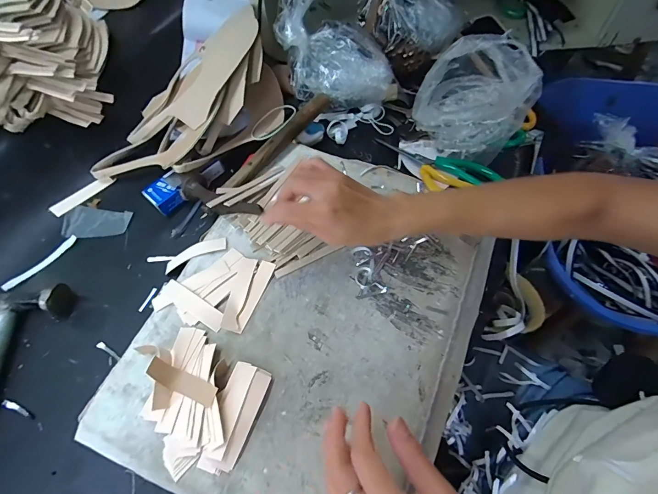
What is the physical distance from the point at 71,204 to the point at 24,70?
16.8 cm

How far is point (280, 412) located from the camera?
0.331 metres

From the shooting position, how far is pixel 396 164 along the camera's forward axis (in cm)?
50.8

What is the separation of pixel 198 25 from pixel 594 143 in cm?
73.7

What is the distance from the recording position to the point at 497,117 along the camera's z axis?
43.1cm

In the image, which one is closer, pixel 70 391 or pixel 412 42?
pixel 70 391

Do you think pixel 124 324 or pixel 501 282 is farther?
pixel 501 282

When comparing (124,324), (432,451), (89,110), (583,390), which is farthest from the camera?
(89,110)

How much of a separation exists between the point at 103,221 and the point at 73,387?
213mm

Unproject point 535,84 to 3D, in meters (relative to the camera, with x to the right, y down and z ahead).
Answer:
(0.236, -0.186, 0.410)

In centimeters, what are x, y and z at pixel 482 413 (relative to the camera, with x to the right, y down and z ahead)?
(19.6, 21.3, 45.7)

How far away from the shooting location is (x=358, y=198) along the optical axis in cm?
34.4

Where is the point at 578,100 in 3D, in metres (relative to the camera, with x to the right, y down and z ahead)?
(0.503, -0.294, 0.721)

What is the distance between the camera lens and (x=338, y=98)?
51.3 cm

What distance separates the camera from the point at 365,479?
0.232 meters

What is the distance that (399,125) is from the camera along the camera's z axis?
1.756 ft

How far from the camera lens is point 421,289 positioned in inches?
15.07

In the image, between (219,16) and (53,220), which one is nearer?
(53,220)

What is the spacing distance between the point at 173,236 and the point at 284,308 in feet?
0.618

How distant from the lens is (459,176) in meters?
0.467

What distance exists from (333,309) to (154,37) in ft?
1.796

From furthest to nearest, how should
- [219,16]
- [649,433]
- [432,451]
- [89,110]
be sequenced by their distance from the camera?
[219,16] → [89,110] → [432,451] → [649,433]

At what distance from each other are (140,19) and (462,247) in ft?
2.076
